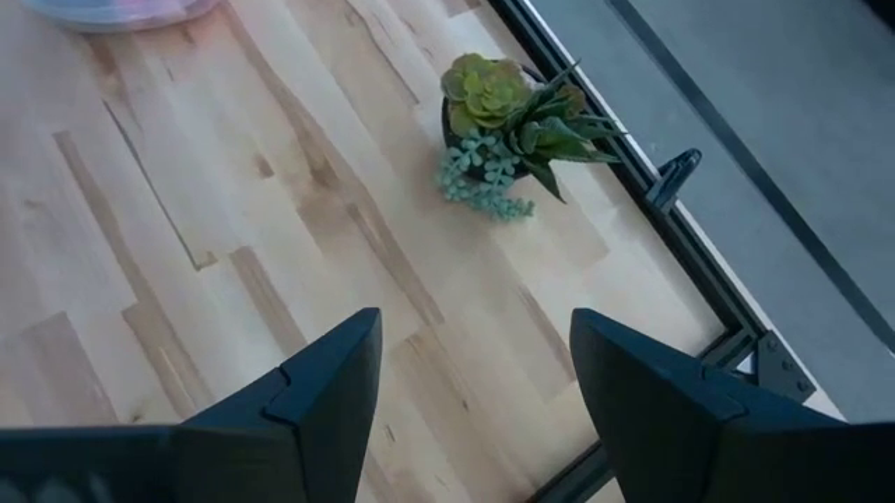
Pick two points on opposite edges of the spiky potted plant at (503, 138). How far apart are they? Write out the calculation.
True size ≈ 12.2 cm
Edges: (443, 130), (604, 153)
Apparent size = sqrt((604 - 443)^2 + (153 - 130)^2) = 163 px
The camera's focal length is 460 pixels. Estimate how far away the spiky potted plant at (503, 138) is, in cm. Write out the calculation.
Depth = focal length * true size / apparent size = 460 * 12.2 / 163 = 34.4 cm
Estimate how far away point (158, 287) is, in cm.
33.7
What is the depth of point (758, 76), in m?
1.754
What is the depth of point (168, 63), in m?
0.384
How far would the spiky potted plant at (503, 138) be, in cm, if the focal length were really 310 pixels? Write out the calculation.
Depth = focal length * true size / apparent size = 310 * 12.2 / 163 = 23.2 cm
